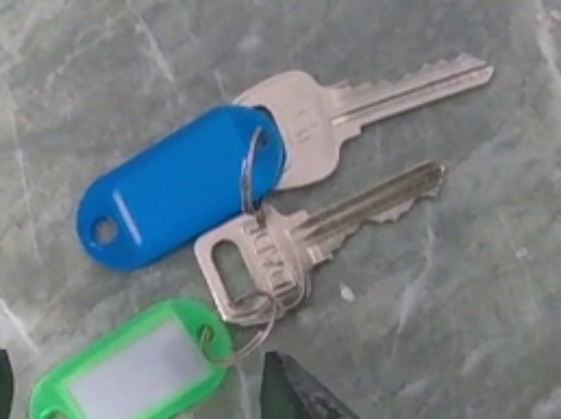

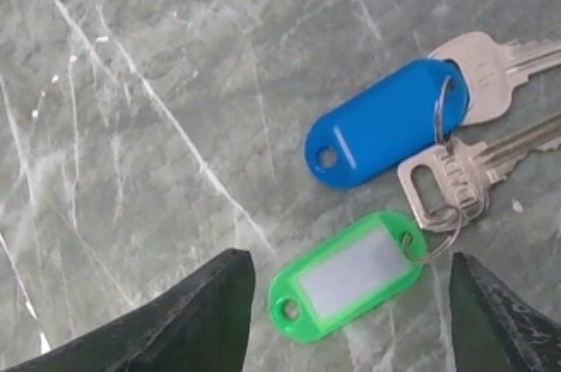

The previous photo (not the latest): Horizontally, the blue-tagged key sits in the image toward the left.
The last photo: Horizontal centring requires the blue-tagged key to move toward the left.
